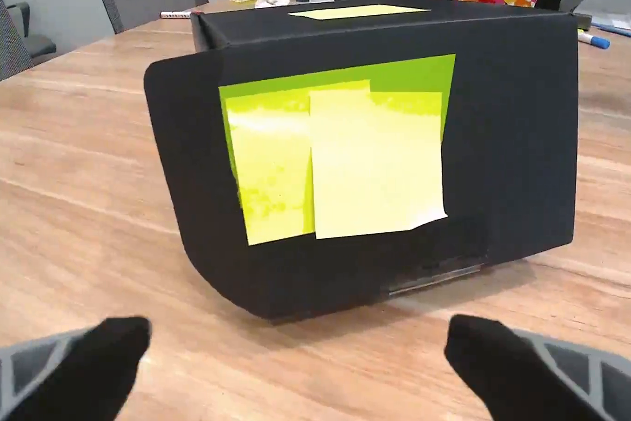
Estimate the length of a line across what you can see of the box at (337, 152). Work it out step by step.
True size ≈ 25.9 cm
Edge pixels: (165, 176), (578, 120)
Apparent size = √((578 - 165)² + (176 - 120)²) = 417 px
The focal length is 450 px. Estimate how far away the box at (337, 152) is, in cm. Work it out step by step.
Depth = focal length · true size / apparent size = 450 · 25.9 / 417 = 27.9 cm
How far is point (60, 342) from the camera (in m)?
0.083
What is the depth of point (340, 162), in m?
0.237
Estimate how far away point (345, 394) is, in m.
0.252
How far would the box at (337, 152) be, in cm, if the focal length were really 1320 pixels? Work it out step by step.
Depth = focal length · true size / apparent size = 1320 · 25.9 / 417 = 82.0 cm
